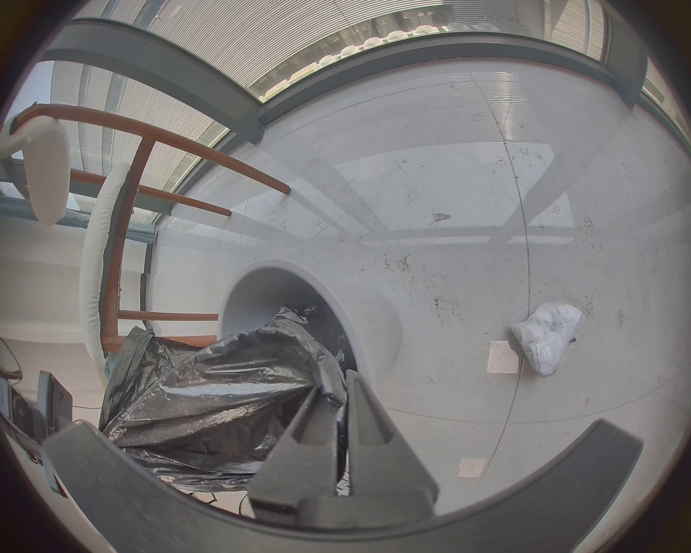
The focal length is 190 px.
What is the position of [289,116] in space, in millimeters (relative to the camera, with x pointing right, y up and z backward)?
(-216, 624, -559)

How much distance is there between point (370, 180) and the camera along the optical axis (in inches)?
15.54

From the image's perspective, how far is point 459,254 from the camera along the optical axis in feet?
1.000

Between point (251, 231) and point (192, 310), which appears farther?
point (192, 310)

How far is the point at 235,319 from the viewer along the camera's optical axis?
23.7cm

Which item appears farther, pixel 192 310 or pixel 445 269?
pixel 192 310

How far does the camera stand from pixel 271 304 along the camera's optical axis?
264 mm

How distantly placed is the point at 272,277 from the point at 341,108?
579mm

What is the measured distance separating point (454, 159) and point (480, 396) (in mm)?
468

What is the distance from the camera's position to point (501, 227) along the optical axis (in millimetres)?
269

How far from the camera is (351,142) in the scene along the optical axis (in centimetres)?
42.5

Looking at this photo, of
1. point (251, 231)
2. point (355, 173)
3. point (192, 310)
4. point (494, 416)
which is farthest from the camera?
point (192, 310)

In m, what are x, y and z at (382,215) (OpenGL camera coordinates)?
(0.078, 0.133, -0.378)

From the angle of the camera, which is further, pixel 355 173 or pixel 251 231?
pixel 251 231

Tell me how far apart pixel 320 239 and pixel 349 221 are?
8.6 cm

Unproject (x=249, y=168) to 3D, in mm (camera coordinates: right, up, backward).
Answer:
(-234, 271, -385)

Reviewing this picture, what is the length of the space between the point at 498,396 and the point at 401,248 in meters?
0.346

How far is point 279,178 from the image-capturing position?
0.543 m

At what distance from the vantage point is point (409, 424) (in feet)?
1.038

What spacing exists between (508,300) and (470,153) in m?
0.300

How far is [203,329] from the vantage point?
29.08 inches

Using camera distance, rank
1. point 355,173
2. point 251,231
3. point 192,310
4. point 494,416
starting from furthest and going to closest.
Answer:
point 192,310, point 251,231, point 355,173, point 494,416

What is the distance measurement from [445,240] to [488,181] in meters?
0.153
